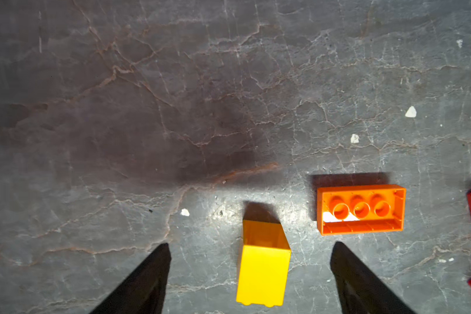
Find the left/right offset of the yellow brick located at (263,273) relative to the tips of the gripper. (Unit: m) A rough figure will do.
0.01 meters right
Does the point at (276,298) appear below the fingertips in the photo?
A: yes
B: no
A: yes
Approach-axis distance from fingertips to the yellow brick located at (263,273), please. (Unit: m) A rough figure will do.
0.02 meters
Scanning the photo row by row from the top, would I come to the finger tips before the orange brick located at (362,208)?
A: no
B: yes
A: no
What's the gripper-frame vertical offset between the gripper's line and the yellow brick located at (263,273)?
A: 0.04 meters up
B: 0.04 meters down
B: 0.04 meters down
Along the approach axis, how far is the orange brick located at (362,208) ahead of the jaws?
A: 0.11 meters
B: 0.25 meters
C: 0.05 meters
C: 0.05 meters
